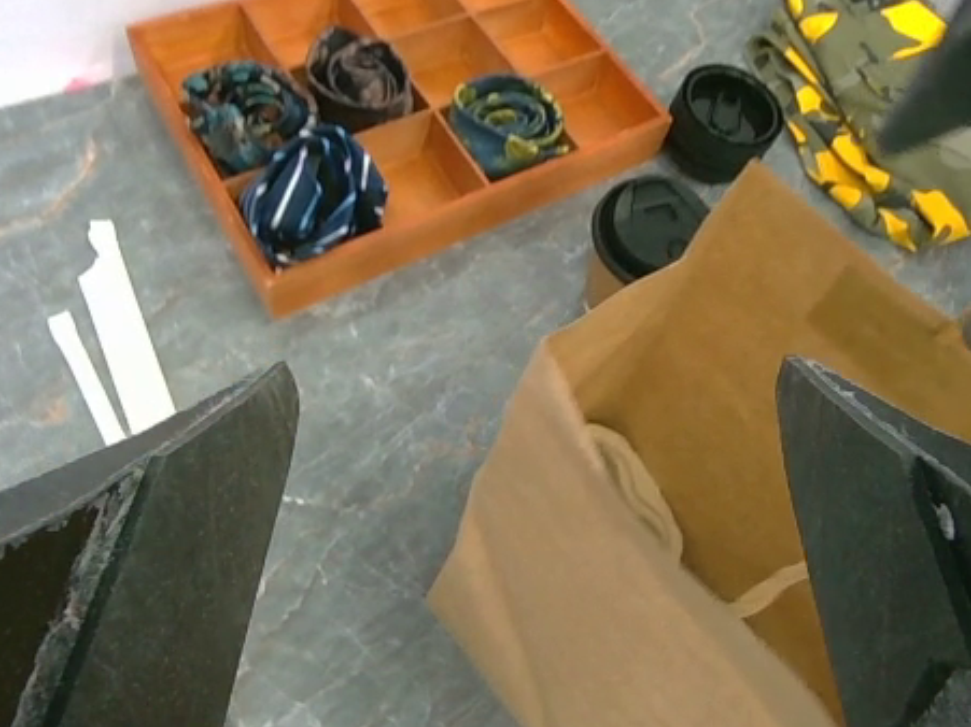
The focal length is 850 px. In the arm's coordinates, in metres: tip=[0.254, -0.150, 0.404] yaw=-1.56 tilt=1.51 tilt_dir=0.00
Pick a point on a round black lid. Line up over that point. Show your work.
Round black lid: at (649, 216)
Spot straight below the gripper: (428, 721)
Error right in the picture ≈ 0.115 m
Error up in the picture ≈ 0.284 m
Picture right, in the arm's axes = (cos(yaw), sin(yaw)) = (cos(-1.56), sin(-1.56)) = (0.011, -1.000)
Picture up, in the arm's axes = (-sin(yaw), cos(yaw)) = (1.000, 0.011)
Move = error right × picture right + error up × picture up = 0.115 × (0.011, -1.000) + 0.284 × (1.000, 0.011) = (0.285, -0.112) m
Goal = tip + move = (0.254, -0.150) + (0.285, -0.112) = (0.539, -0.262) m
Distance to move = √(0.285² + (-0.112)²) = 0.306 m
Lined up already (within 0.02 m)? 0.306 ≥ 0.02, so no
